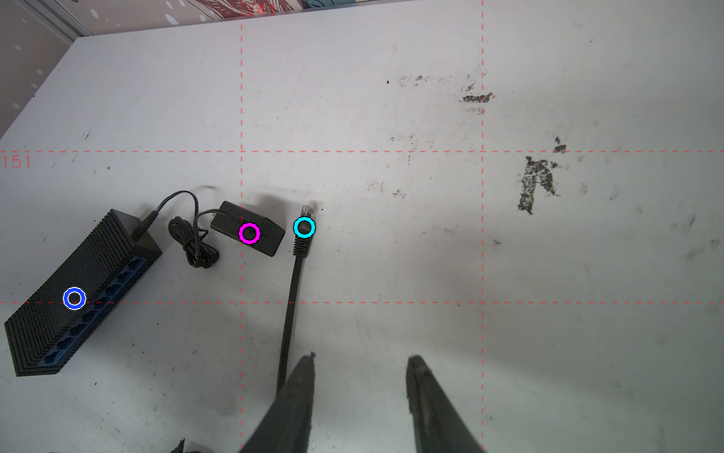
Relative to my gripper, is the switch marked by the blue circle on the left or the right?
left

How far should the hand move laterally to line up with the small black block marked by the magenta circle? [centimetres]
8.8 left

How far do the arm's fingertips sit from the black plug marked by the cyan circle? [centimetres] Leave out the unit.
14.3

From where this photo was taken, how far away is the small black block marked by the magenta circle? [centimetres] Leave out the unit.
20.6

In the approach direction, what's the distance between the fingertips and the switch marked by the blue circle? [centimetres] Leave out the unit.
12.3

